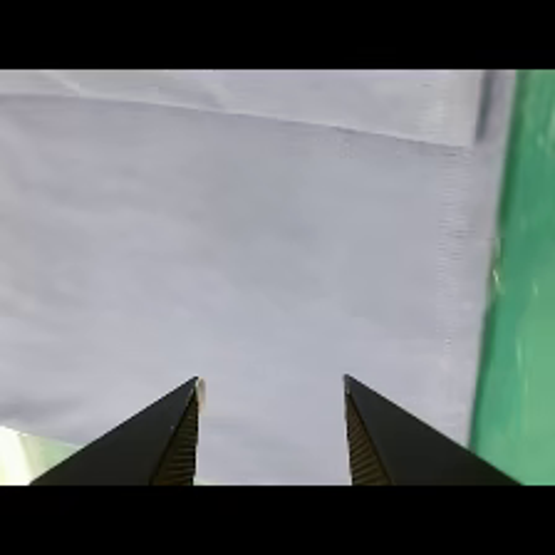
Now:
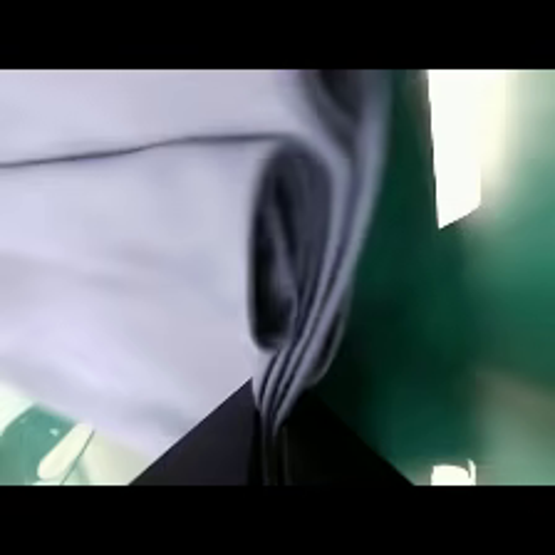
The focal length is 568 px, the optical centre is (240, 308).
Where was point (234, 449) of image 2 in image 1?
on the gripper
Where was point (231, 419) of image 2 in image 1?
on the gripper
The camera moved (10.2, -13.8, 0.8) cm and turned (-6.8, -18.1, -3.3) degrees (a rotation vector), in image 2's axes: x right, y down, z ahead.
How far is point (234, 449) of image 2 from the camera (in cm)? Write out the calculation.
In image 1: it moves with the camera, so can't triangulate
Estimated depth ≈ 11.8 cm
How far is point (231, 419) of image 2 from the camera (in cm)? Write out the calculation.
In image 1: it moves with the camera, so can't triangulate
Estimated depth ≈ 13.4 cm
